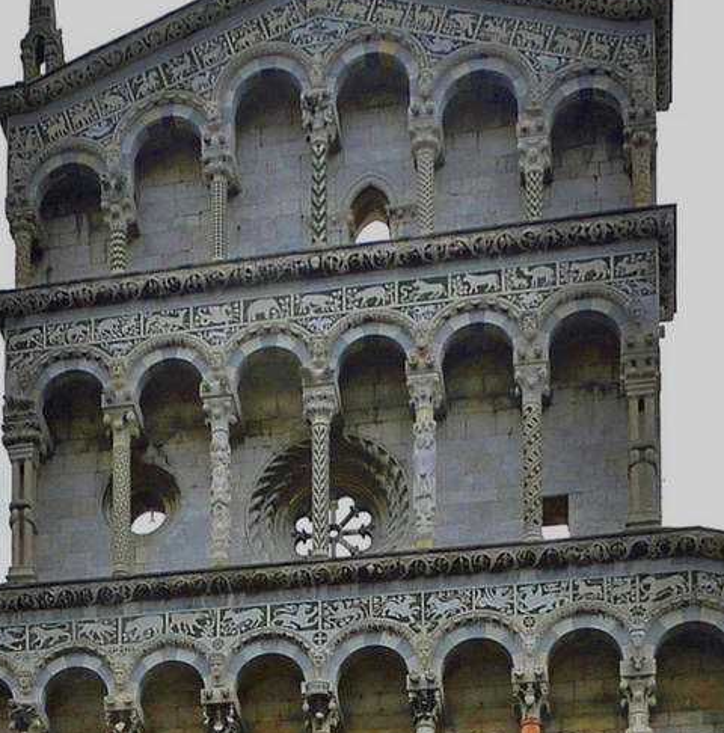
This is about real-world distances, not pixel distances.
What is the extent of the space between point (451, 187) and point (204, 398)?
3851 millimetres

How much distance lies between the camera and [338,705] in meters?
27.0

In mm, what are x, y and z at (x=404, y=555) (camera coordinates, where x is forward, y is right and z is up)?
(26826, 456, -2006)

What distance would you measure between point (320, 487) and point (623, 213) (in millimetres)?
4520

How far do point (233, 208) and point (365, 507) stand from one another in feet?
13.0

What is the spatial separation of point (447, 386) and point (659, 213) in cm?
307

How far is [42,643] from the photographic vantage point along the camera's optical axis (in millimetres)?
27689

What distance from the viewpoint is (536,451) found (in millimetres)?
27544

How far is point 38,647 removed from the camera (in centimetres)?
2769

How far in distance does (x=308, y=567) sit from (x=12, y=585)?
3.41 metres

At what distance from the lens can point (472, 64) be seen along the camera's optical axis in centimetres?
2956

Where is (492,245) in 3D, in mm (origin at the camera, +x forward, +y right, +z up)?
(28307, 1457, 1356)

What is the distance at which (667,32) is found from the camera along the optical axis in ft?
97.3

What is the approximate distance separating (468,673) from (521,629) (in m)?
0.99

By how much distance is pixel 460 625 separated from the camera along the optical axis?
26.6 m

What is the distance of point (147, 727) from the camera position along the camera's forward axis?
27674 millimetres

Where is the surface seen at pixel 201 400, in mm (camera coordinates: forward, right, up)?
(28899, -1830, -387)

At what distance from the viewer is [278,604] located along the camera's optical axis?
27.2 m
